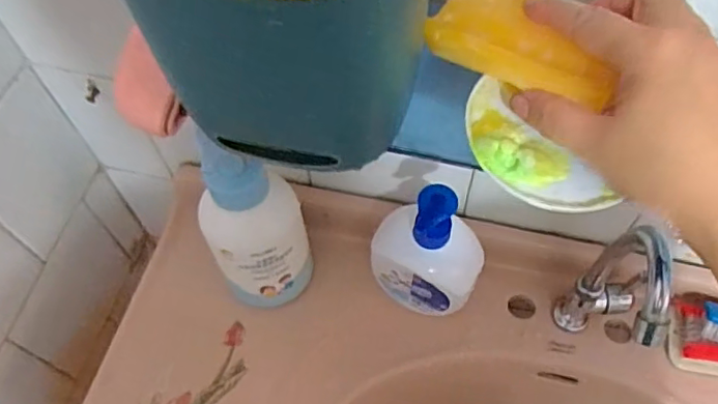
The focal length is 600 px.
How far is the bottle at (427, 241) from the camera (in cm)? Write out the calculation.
Opposite edges: (430, 183), (430, 315)
Physical size: about 11.5 cm
Size in the image = 315 - 183 = 132 px
Depth = focal length * physical size / size in the image = 600 * 11.5 / 132 = 52.3 cm
